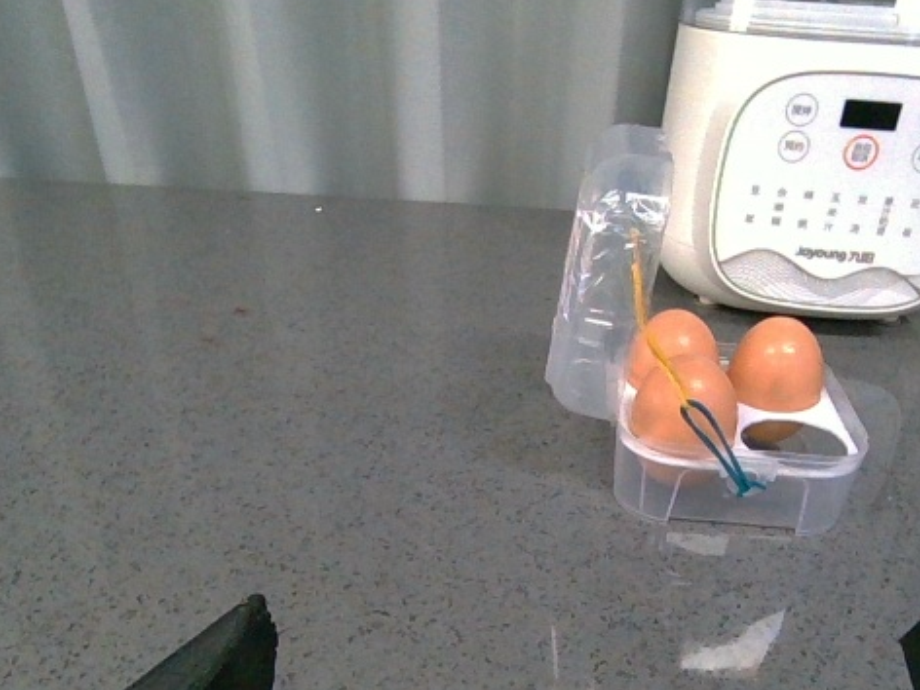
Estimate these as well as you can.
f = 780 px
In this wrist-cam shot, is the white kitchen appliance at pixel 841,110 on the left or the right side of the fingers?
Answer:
Right.
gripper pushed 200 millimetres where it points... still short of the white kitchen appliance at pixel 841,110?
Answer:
Yep.
